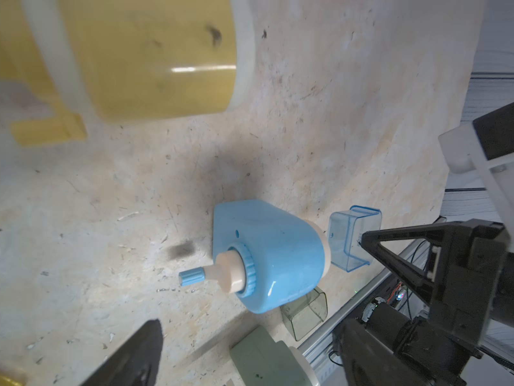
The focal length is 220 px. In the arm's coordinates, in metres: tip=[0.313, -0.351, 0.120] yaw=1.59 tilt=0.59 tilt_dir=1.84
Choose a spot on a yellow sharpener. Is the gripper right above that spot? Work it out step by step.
Yellow sharpener: at (146, 60)
Spot straight below the gripper: (174, 229)
Error right in the image ≈ -0.023 m
Error up in the image ≈ 0.095 m
Image right, in the arm's axes = (cos(yaw), sin(yaw)) = (cos(1.59), sin(1.59)) = (-0.019, 1.000)
Image up, in the arm's axes = (-sin(yaw), cos(yaw)) = (-1.000, -0.019)
Move = error right × image right + error up × image up = -0.023 × (-0.019, 1.000) + 0.095 × (-1.000, -0.019) = (-0.095, -0.025) m
New position = tip + move = (0.313, -0.351) + (-0.095, -0.025) = (0.218, -0.376) m
Length of the move = √((-0.095)² + (-0.025)²) = 0.098 m
Lined up (within 0.02 m)? 0.098 ≥ 0.02, so no
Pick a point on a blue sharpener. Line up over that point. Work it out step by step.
Blue sharpener: at (276, 257)
Spot straight below the gripper: (174, 229)
Error right in the image ≈ 0.041 m
Error up in the image ≈ 0.002 m
Image right, in the arm's axes = (cos(yaw), sin(yaw)) = (cos(1.59), sin(1.59)) = (-0.019, 1.000)
Image up, in the arm's axes = (-sin(yaw), cos(yaw)) = (-1.000, -0.019)
Move = error right × image right + error up × image up = 0.041 × (-0.019, 1.000) + 0.002 × (-1.000, -0.019) = (-0.003, 0.041) m
New position = tip + move = (0.313, -0.351) + (-0.003, 0.041) = (0.310, -0.310) m
Length of the move = √((-0.003)² + 0.041²) = 0.041 m
Lined up to begin with (within 0.02 m)? 0.041 ≥ 0.02, so no
